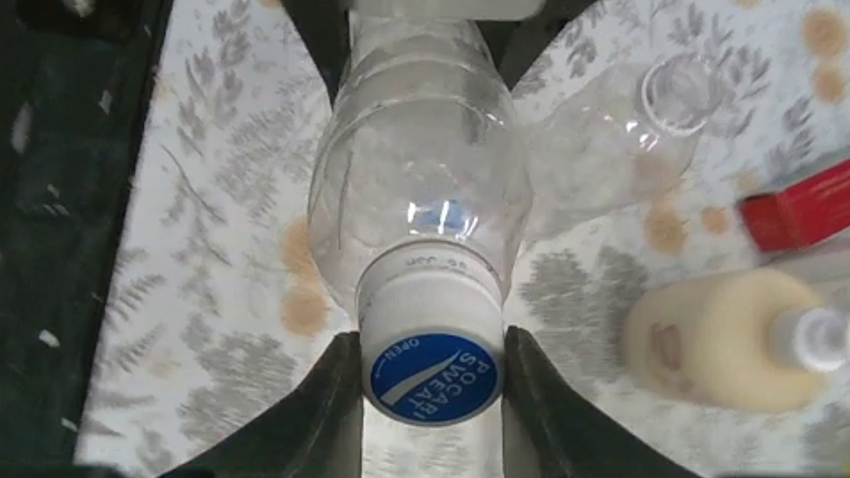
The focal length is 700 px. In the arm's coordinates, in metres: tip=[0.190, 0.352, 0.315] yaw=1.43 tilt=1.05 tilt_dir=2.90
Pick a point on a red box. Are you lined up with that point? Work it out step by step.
Red box: pixel (841, 191)
Spot straight below the gripper: (360, 365)
Gap right in the image ≈ 0.306 m
Gap up in the image ≈ 0.111 m
Image right, in the arm's axes = (cos(yaw), sin(yaw)) = (cos(1.43), sin(1.43)) = (0.140, 0.990)
Image up, in the arm's axes = (-sin(yaw), cos(yaw)) = (-0.990, 0.140)
Move = gap right × image right + gap up × image up = 0.306 × (0.140, 0.990) + 0.111 × (-0.990, 0.140) = (-0.067, 0.318) m
Goal = tip + move = (0.190, 0.352) + (-0.067, 0.318) = (0.123, 0.670) m
Length of the move = √((-0.067)² + 0.318²) = 0.325 m
Lined up (within 0.02 m)? 0.325 ≥ 0.02, so no
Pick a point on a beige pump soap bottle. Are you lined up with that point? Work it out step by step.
Beige pump soap bottle: pixel (751, 339)
Spot straight below the gripper: (360, 365)
Gap right in the image ≈ 0.185 m
Gap up in the image ≈ 0.011 m
Image right, in the arm's axes = (cos(yaw), sin(yaw)) = (cos(1.43), sin(1.43)) = (0.140, 0.990)
Image up, in the arm's axes = (-sin(yaw), cos(yaw)) = (-0.990, 0.140)
Move = gap right × image right + gap up × image up = 0.185 × (0.140, 0.990) + 0.011 × (-0.990, 0.140) = (0.015, 0.185) m
Goal = tip + move = (0.190, 0.352) + (0.015, 0.185) = (0.205, 0.537) m
Length of the move = √(0.015² + 0.185²) = 0.186 m
Lined up (within 0.02 m)? 0.186 ≥ 0.02, so no
